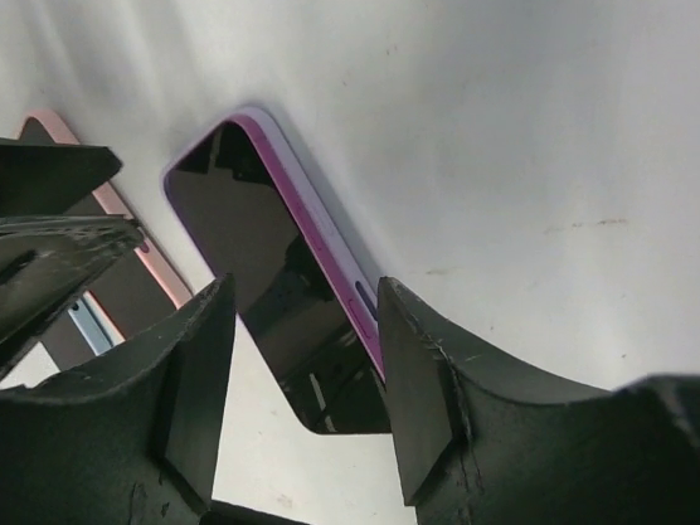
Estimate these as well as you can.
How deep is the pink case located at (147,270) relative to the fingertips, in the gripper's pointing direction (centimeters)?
approximately 7.2 cm
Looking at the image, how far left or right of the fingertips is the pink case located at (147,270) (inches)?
left: 3.5 in
